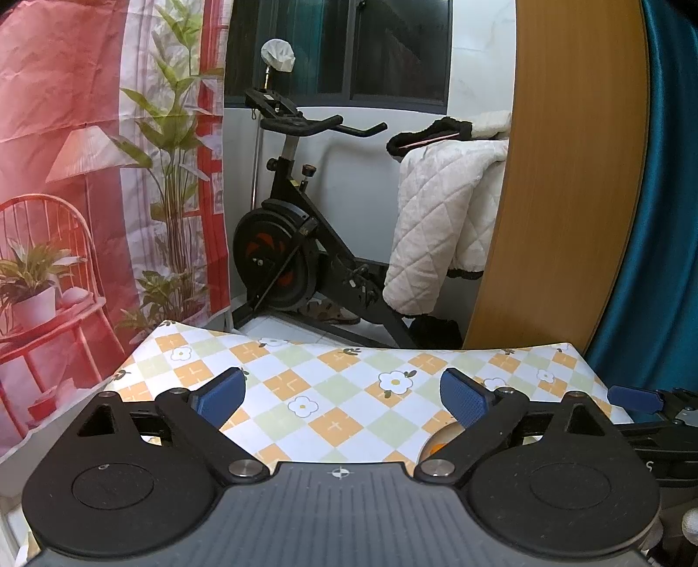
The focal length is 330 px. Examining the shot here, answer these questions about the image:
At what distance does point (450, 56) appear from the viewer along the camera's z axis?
0.95 metres

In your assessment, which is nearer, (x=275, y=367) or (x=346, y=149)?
(x=275, y=367)

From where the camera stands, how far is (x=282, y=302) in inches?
56.68

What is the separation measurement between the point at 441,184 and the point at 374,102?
75.1 centimetres

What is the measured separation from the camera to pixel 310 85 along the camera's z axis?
4.607 feet

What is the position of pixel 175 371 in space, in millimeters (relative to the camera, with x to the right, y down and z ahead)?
(-276, 127, 483)

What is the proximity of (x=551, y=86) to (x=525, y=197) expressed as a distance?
25.2cm

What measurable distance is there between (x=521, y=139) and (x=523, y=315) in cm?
38.9

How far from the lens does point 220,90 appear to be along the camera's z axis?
0.86 metres

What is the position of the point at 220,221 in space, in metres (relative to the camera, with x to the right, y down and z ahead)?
(-0.422, -0.255, 1.064)

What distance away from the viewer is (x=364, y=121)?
4.008ft

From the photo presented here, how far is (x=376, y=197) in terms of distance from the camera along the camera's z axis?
1357 millimetres

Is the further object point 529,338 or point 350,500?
point 529,338

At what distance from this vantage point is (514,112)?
511 millimetres

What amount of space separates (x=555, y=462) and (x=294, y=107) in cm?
139.0

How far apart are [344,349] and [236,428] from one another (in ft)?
0.83

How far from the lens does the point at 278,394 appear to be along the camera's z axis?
468 mm

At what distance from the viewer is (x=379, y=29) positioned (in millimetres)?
1128

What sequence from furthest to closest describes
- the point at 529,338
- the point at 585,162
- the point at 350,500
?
the point at 529,338 > the point at 585,162 > the point at 350,500

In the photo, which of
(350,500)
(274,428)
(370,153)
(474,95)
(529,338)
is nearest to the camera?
(350,500)

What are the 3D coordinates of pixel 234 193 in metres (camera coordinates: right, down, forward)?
(-0.515, -0.488, 1.465)

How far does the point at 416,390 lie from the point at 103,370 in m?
0.89

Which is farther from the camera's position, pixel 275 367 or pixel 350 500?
pixel 275 367
